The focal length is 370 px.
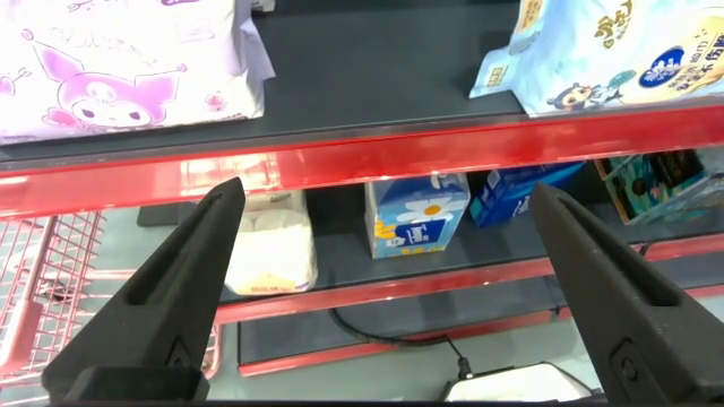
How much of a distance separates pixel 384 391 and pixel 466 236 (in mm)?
585

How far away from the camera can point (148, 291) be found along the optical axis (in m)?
0.08

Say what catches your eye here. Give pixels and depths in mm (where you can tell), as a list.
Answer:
- red wire cart (46,282)
- white pack (272,249): 546 mm
- red shelf lip (373,164): 302 mm

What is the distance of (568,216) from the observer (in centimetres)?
11.2

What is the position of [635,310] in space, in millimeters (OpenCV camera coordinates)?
(63, 22, 82)

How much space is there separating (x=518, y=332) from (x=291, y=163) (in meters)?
1.08

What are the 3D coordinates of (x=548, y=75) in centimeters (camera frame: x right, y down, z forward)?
(13.7, -9.7, 26.2)

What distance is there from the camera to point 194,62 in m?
0.23

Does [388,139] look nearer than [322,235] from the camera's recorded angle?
Yes

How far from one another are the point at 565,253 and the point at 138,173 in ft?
0.96

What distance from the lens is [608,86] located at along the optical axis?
10.33 inches

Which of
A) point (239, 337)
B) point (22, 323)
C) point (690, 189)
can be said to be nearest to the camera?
point (22, 323)

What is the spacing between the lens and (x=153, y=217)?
1.20 meters

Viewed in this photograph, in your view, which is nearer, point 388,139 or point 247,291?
point 388,139

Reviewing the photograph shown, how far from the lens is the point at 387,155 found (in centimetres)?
30.0

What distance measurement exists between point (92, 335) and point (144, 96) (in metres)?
0.22

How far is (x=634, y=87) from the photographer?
0.27m

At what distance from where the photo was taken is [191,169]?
288 mm
